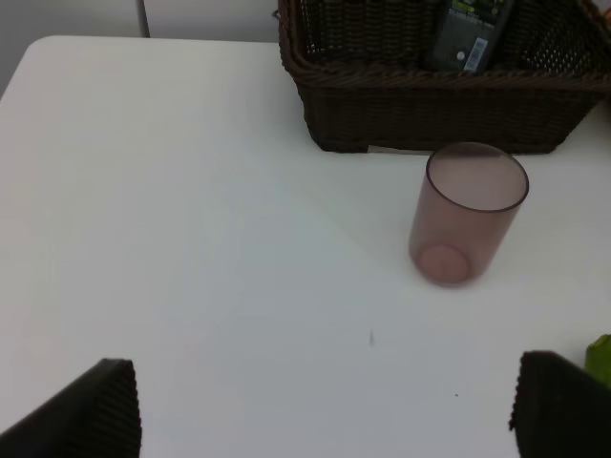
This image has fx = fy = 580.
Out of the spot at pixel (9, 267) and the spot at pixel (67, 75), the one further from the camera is the spot at pixel (67, 75).
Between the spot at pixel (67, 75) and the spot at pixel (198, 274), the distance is 29.0 centimeters.
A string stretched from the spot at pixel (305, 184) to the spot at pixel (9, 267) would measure 24.2 centimeters.
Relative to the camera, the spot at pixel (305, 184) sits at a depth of 51.0 centimeters.
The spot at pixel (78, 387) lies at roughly 10.4 centimeters from the camera.
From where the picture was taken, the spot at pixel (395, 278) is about 44.9 centimeters away.
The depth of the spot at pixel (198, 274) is 44.2 centimeters.
